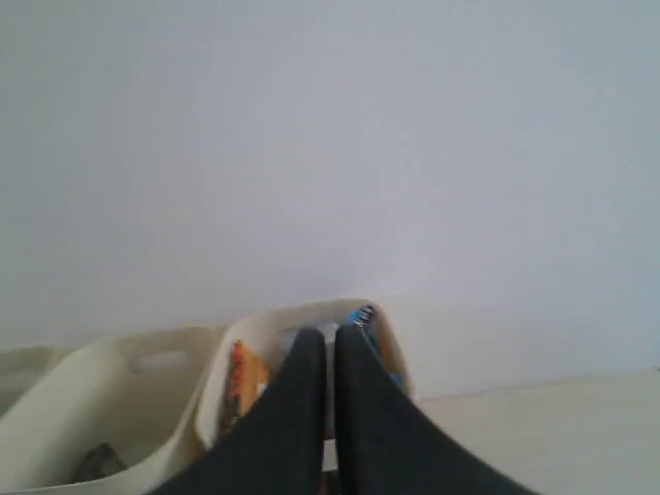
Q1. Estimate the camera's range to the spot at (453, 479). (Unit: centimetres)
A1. About 6.1 centimetres

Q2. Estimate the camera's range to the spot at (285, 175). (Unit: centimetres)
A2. About 55.5 centimetres

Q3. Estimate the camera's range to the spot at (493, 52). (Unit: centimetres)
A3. About 51.0 centimetres

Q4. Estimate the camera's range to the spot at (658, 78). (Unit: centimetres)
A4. About 52.0 centimetres

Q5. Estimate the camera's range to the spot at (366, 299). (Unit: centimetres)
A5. About 59.2 centimetres

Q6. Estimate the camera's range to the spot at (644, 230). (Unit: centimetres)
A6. About 57.2 centimetres

